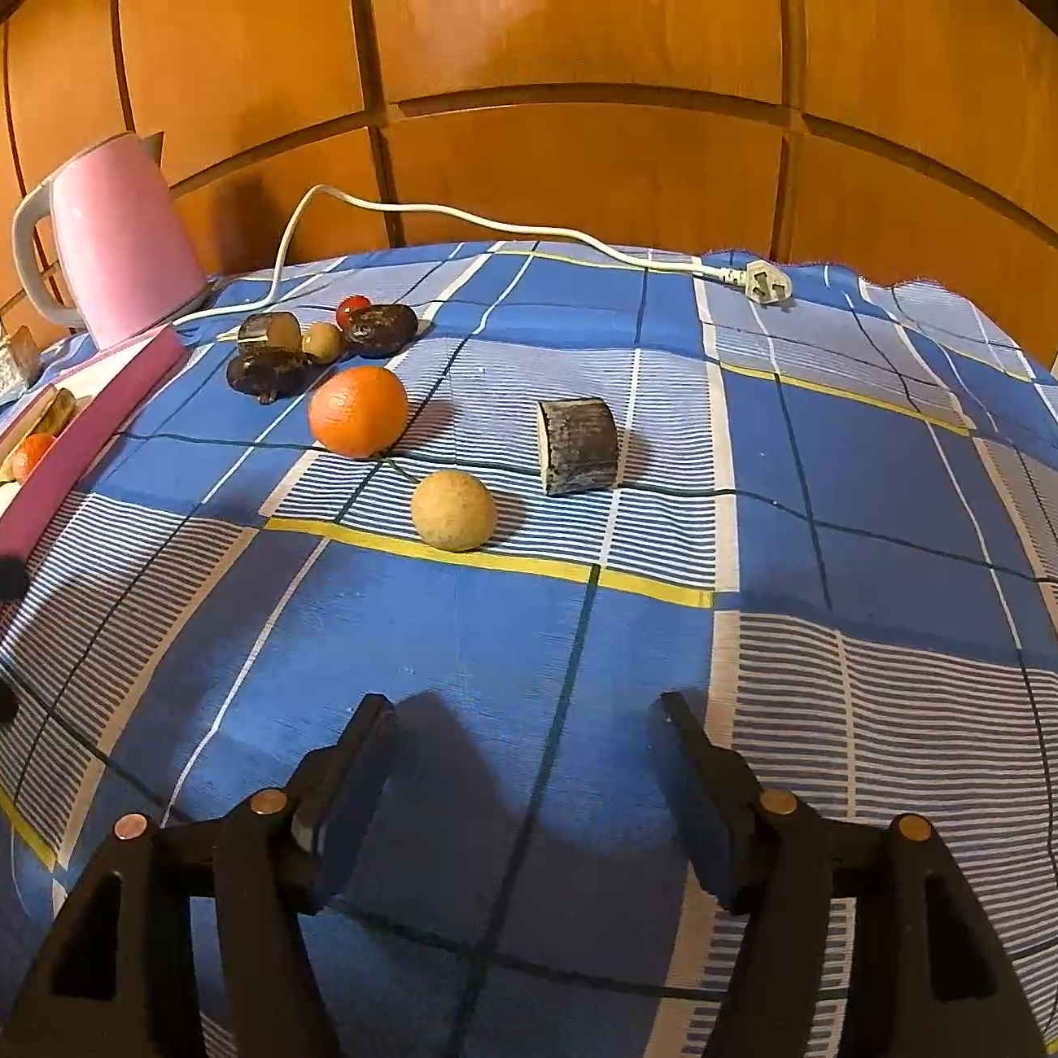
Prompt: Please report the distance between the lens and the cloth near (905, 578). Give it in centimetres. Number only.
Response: 14.2

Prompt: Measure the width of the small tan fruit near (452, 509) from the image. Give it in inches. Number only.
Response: 1.0

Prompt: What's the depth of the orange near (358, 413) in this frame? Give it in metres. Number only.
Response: 0.176

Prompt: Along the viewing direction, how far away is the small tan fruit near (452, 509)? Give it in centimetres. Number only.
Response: 15.0

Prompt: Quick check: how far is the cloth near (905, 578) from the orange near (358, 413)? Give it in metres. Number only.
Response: 0.212

